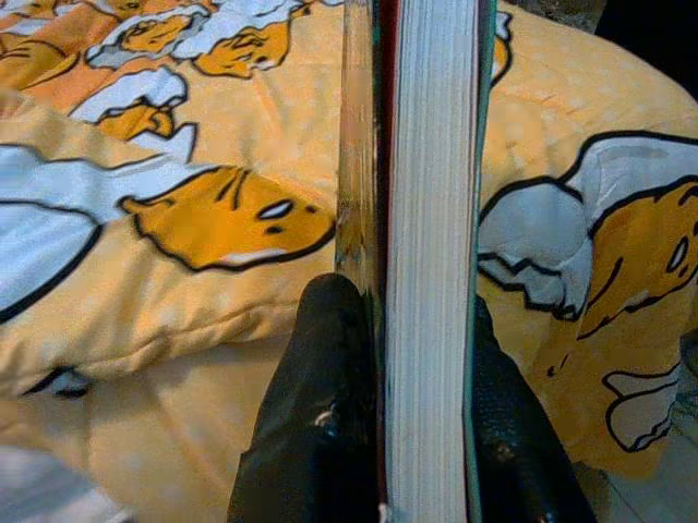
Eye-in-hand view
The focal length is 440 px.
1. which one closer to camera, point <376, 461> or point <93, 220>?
point <376, 461>
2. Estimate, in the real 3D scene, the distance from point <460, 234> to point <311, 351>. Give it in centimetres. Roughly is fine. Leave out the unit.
3
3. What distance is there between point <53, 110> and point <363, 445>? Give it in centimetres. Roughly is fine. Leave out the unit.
47
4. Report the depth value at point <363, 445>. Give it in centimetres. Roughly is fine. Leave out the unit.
6
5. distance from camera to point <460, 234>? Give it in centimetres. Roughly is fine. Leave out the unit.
6
